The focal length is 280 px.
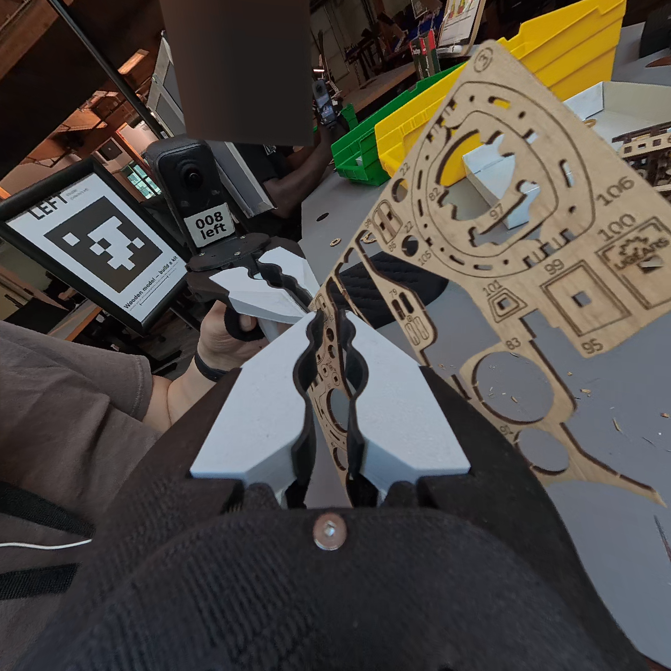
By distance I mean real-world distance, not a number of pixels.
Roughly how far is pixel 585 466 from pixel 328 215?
2.282 ft

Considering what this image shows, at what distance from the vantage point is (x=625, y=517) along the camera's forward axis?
132mm

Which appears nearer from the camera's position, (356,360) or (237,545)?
(237,545)

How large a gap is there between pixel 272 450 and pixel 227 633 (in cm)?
3.2

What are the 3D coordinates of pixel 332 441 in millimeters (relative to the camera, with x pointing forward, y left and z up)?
(174, 2, -65)

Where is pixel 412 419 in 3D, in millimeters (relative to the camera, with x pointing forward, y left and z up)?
(76, -21, -23)

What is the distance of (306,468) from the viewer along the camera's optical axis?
0.247ft

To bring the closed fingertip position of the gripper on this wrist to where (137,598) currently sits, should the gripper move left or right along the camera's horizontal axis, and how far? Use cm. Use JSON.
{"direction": "left", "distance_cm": 2.8}

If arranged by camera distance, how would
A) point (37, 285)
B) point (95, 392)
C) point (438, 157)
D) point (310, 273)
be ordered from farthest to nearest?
1. point (37, 285)
2. point (95, 392)
3. point (310, 273)
4. point (438, 157)

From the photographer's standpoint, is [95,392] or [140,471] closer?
[140,471]

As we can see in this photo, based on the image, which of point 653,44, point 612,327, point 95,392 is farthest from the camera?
point 653,44

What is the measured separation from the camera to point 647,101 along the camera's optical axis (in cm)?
30.0

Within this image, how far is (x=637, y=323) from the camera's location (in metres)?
0.060

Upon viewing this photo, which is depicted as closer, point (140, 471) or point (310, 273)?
point (140, 471)

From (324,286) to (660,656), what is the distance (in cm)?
19.8

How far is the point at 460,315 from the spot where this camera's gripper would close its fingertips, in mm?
162

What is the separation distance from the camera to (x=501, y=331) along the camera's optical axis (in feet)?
0.274

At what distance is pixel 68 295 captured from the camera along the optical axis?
422.4 centimetres

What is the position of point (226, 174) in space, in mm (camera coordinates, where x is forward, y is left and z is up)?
(645, 248, 368)

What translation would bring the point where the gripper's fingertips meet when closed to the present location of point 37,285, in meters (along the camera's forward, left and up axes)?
(4.209, 4.615, 0.769)

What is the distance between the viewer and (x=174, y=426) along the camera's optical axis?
0.074 metres

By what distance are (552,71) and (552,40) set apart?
32mm

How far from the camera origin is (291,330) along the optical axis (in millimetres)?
116

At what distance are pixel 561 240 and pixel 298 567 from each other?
0.086m

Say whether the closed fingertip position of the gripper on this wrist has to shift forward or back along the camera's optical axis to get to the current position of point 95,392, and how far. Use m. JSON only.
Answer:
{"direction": "forward", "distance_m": 0.158}

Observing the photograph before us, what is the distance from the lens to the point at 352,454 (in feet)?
0.248

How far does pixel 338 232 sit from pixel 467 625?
584 mm
